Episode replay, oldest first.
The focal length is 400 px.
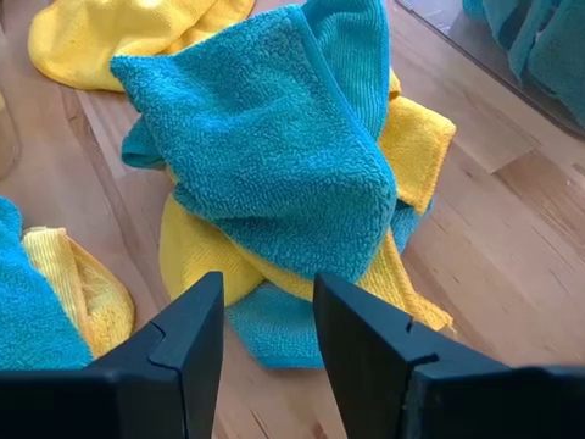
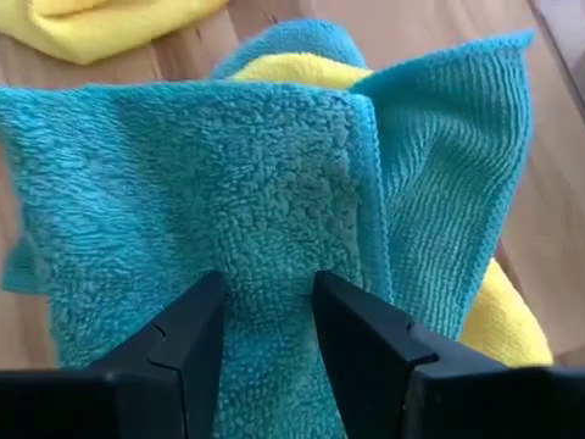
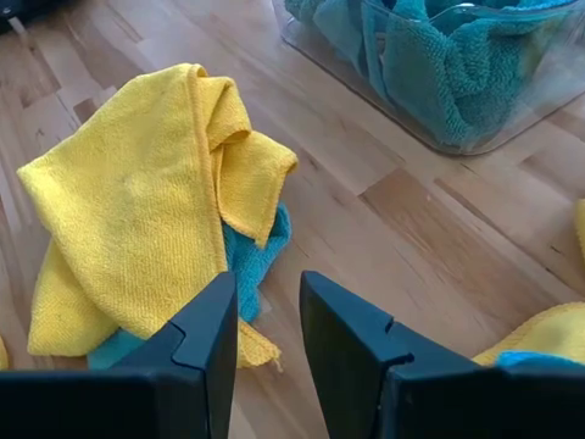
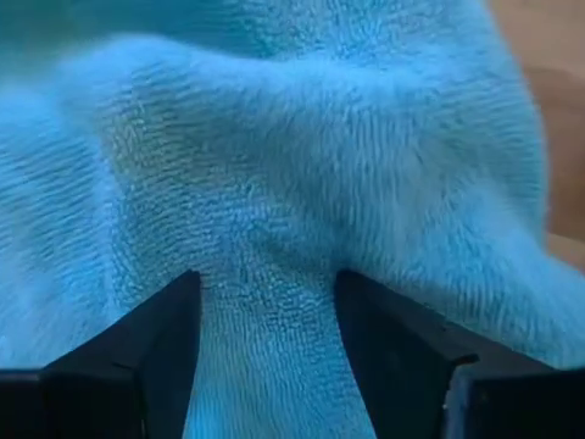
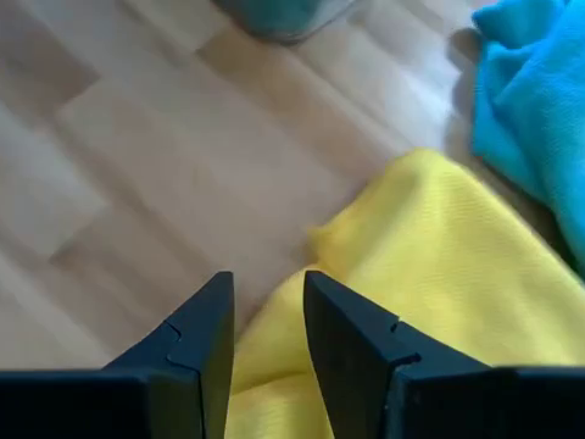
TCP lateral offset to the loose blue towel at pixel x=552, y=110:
right 152mm
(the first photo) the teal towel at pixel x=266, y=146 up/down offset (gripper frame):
up 23mm
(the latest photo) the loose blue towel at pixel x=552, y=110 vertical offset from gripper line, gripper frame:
up 38mm
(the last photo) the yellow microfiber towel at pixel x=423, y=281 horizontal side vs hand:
right
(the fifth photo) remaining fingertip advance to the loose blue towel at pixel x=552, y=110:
113mm
